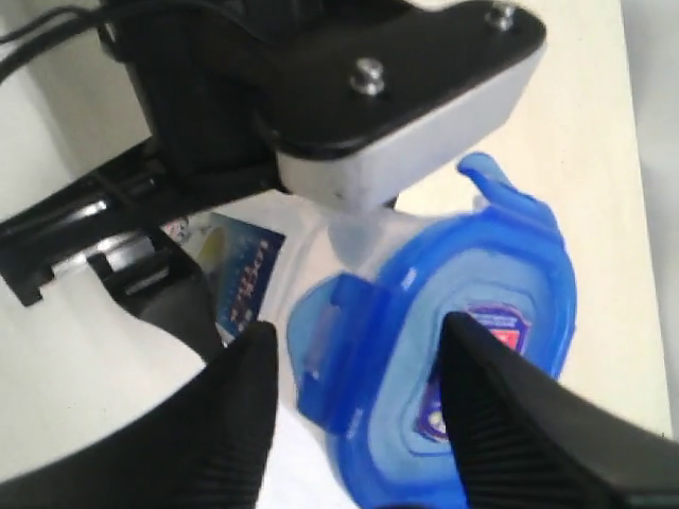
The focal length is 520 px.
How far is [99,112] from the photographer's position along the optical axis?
23.8 cm

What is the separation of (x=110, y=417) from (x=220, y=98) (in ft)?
0.649

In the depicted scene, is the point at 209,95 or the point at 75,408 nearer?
the point at 209,95

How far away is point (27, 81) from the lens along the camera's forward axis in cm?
22.1

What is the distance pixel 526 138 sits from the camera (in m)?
0.409

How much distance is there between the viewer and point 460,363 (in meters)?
0.097

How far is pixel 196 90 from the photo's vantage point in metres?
0.125

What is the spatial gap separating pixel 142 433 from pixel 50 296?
196 mm

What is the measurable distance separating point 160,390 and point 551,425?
23.9 cm

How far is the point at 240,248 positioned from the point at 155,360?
0.125 meters

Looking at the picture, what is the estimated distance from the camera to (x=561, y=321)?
0.142m

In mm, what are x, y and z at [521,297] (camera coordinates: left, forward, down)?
(-47, 134, 16)

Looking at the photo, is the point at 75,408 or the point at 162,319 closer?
the point at 162,319

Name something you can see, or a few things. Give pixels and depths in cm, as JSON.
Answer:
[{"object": "blue lid", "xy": [509, 266], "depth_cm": 12.9}]

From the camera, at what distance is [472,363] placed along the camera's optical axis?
0.302ft

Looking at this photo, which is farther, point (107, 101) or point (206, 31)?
point (107, 101)

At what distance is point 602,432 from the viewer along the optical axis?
6.9 cm

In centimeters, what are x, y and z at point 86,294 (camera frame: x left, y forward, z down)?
(11.7, 24.5, 2.8)
